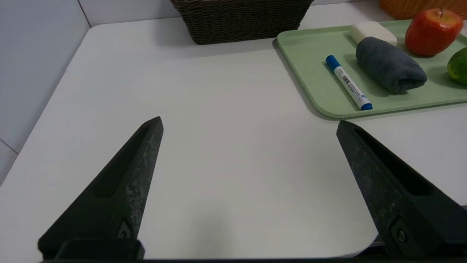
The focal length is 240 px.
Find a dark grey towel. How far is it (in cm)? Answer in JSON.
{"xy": [389, 66], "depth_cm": 35.3}
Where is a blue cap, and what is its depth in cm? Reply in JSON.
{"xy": [331, 61], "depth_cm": 41.6}
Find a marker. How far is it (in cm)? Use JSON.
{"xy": [357, 95], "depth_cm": 35.1}
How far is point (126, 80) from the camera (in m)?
0.426
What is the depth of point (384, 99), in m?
0.360
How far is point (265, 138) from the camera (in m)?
0.320
